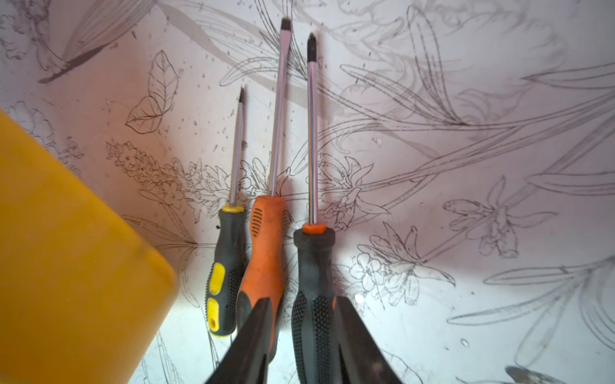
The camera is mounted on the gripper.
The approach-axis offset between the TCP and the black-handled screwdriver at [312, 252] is 2.9 centimetres.
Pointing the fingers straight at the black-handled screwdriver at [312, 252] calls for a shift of 0.5 centimetres to the right and 0.6 centimetres up.
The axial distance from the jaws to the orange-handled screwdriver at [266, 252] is 3.7 centimetres.
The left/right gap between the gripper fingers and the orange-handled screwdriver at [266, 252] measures 2.3 centimetres to the left.
